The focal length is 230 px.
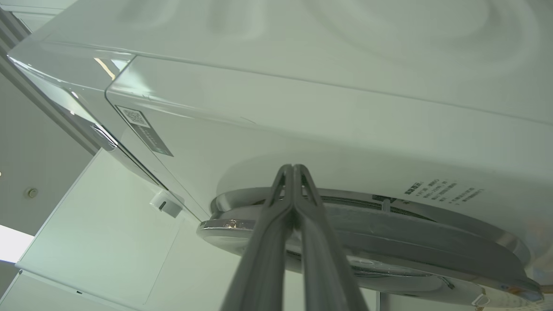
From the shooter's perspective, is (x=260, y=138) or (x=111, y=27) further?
(x=111, y=27)

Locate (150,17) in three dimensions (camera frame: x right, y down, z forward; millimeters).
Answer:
(-112, -123, 213)

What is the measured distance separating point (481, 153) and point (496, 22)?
0.603 ft

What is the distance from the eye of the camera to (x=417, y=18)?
0.215 metres

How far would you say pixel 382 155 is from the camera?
0.142m

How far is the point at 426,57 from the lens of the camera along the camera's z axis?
0.589ft

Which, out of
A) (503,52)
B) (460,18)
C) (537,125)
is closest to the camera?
(537,125)

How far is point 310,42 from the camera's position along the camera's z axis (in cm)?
19.1

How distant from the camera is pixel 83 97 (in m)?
0.175

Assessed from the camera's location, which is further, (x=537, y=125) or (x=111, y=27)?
(x=111, y=27)

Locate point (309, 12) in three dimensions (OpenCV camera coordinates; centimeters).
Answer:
(3.0, -13.1, 21.6)

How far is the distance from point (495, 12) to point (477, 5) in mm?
19

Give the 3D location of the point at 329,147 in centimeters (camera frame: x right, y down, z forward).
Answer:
(3.3, -0.5, 14.5)

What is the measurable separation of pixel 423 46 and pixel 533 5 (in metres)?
0.203

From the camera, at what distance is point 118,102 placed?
168mm

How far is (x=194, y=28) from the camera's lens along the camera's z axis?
19.9 centimetres

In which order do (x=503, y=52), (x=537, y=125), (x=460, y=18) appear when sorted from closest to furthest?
(x=537, y=125)
(x=503, y=52)
(x=460, y=18)

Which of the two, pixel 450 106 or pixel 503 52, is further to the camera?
pixel 503 52

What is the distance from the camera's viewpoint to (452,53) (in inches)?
7.22

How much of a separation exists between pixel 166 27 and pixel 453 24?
0.259 metres

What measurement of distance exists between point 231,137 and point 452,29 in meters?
0.221

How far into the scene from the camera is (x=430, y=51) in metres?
0.185

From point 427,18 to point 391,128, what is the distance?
0.154m
